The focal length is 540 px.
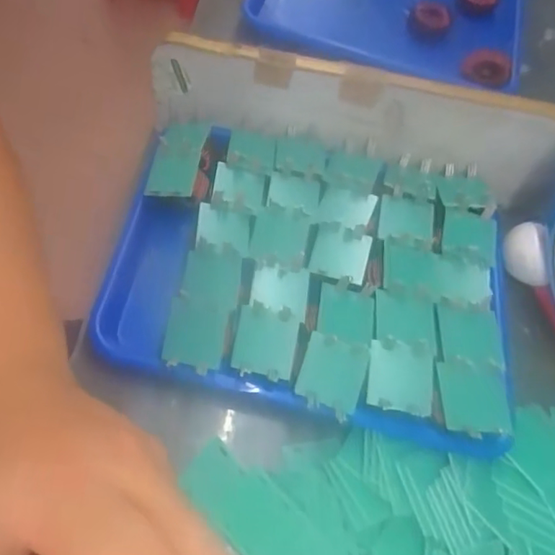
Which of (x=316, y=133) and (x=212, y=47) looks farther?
(x=316, y=133)

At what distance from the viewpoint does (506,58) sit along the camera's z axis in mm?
612

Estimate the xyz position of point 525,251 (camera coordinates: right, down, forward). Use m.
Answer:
(0.210, -0.028, 0.507)

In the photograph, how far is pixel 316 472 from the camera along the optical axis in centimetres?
43.7

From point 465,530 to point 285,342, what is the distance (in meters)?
0.170

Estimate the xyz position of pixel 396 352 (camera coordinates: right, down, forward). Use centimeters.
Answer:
(8.5, 5.2, 43.7)

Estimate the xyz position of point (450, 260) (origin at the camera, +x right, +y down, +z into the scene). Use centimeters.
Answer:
(14.1, -1.9, 48.3)

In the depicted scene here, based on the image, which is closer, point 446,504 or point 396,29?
point 446,504

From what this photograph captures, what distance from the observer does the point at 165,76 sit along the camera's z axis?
0.477m

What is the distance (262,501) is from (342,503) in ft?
0.187

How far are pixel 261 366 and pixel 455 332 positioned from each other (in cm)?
15.5

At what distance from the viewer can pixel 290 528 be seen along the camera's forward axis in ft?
1.347

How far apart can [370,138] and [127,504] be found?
0.407 metres

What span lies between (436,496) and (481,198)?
0.808 ft

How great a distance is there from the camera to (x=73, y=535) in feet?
0.565

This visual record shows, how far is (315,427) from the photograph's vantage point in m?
0.447

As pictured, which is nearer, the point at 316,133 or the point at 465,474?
the point at 465,474

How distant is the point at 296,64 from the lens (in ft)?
1.487

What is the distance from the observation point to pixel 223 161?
490 millimetres

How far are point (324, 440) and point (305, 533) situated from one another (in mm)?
64

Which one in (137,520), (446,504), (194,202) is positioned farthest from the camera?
(194,202)

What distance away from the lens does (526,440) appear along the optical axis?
0.471 metres

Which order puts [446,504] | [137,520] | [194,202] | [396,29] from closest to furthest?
[137,520], [446,504], [194,202], [396,29]
